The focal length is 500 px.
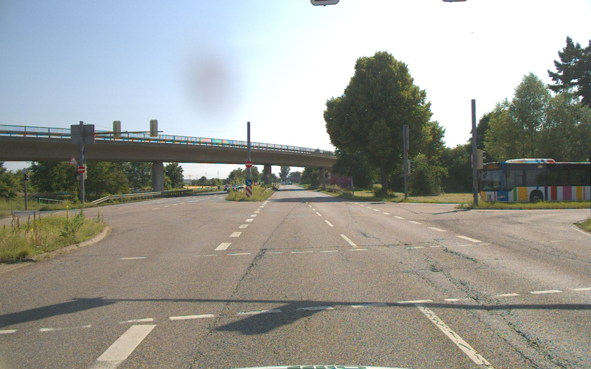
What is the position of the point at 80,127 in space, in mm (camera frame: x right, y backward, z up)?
(-18147, -41017, 4249)

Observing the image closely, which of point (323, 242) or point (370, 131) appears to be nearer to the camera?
point (323, 242)

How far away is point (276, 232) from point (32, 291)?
8.98 meters

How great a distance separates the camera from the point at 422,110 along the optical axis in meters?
51.0

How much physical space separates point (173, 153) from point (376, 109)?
109 feet

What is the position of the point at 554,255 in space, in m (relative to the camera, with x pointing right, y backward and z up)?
(5.41, -10.57, -1.50)

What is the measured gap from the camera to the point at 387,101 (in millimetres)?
51422

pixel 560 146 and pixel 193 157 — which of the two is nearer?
pixel 560 146

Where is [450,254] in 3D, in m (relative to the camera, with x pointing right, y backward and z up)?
(3.26, -10.83, -1.51)

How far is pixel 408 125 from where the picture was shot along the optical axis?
2000 inches

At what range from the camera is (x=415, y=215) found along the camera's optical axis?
23979 mm

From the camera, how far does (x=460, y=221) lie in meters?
20.2

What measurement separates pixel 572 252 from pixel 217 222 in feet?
41.6

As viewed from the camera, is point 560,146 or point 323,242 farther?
point 560,146

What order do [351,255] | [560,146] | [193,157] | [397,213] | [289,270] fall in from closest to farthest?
1. [289,270]
2. [351,255]
3. [397,213]
4. [560,146]
5. [193,157]

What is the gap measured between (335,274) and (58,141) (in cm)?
5340

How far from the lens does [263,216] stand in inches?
924

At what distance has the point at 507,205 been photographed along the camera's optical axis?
2995 centimetres

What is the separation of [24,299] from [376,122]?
44484mm

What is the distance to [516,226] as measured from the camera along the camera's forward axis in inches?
689

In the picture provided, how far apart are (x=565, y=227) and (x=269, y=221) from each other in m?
10.9

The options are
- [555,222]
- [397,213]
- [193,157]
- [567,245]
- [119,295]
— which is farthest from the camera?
[193,157]

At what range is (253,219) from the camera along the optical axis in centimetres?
2162
